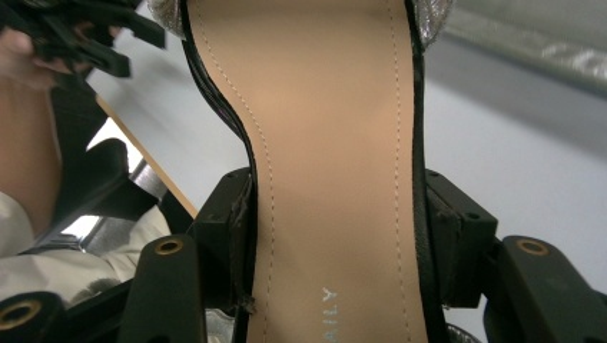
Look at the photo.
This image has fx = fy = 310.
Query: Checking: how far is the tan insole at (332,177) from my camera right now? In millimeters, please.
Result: Around 81 millimeters.
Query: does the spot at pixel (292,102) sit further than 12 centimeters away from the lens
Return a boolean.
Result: False
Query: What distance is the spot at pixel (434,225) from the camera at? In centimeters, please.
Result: Around 7.9 centimeters.
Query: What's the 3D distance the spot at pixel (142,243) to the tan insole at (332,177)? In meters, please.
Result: Around 0.505 meters.
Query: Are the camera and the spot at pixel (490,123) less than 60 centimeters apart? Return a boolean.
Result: True
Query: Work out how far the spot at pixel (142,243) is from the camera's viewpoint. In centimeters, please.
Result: Around 49.5 centimeters.
